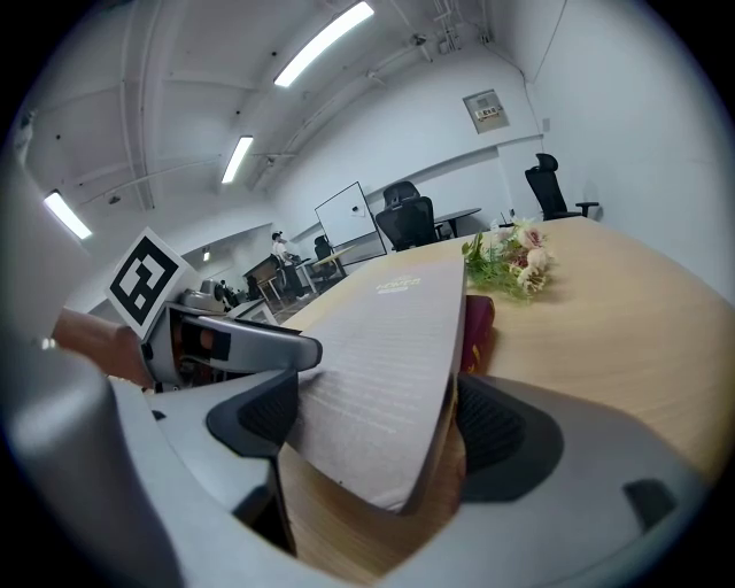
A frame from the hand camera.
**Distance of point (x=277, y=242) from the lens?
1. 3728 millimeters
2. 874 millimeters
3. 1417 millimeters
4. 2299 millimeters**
1. 3728 millimeters

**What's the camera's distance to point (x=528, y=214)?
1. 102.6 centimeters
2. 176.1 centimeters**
2. 176.1 centimeters

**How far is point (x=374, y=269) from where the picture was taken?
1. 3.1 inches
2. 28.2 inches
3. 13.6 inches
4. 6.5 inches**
2. 28.2 inches

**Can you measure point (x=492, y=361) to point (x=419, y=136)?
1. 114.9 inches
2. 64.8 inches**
1. 114.9 inches

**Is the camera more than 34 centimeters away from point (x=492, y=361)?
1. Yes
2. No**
2. No

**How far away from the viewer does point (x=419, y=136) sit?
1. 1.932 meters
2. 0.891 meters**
1. 1.932 meters

